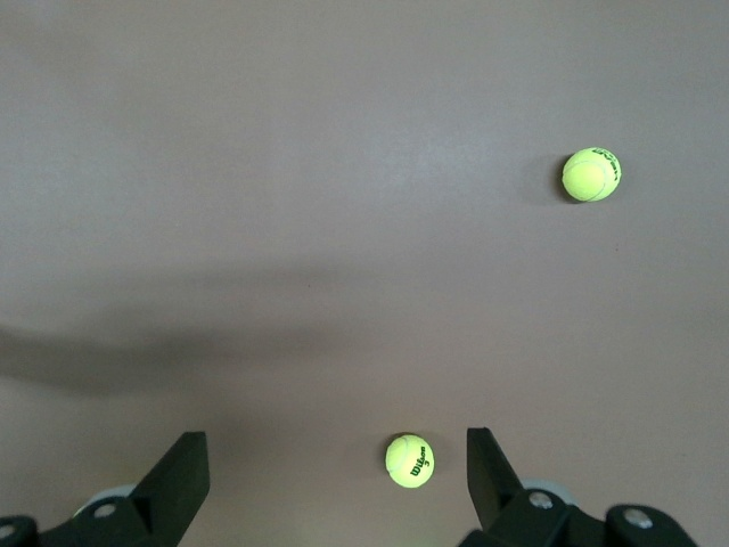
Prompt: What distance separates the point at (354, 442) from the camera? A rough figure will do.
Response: 65 centimeters

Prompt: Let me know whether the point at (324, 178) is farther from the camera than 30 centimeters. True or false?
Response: True

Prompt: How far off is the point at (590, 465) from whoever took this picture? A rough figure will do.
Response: 66 centimeters

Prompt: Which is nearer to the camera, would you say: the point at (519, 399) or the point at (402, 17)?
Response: The point at (402, 17)

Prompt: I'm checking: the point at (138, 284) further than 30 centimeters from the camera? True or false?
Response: True

